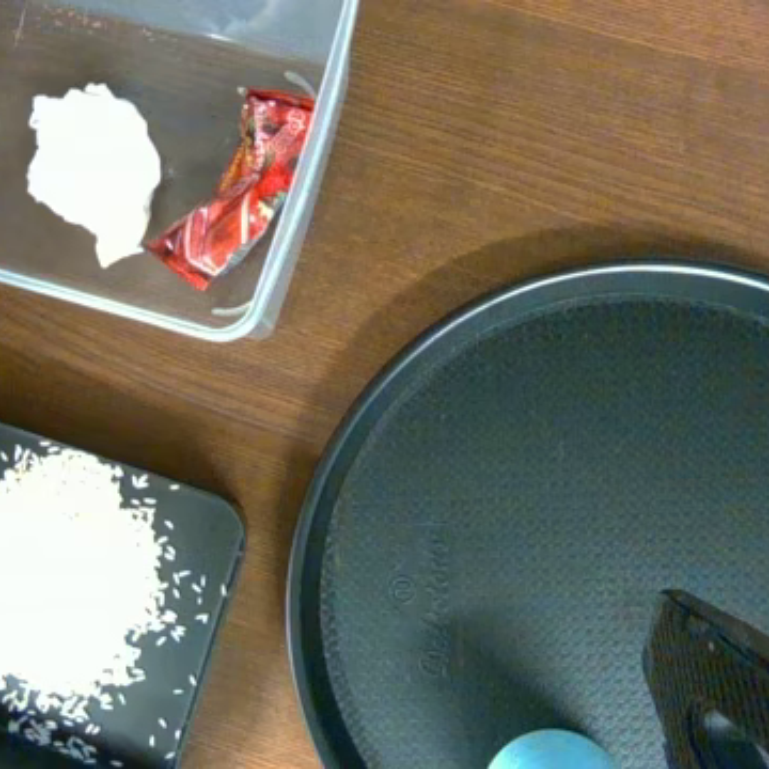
### Please estimate how far the shallow black tray at pixel <577, 456> lies ahead of the gripper tips along its pointing axis.
About 0.248 meters, forward only.

### Please estimate how far the red wrapper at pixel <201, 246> lies ahead of the gripper tips along its pointing axis.
About 0.301 meters, forward only.

### L/R offset to the red wrapper from the tips?
0.063 meters left, more or less.

### Is the shallow black tray at pixel <577, 456> right of the gripper or left of it?
That's right.

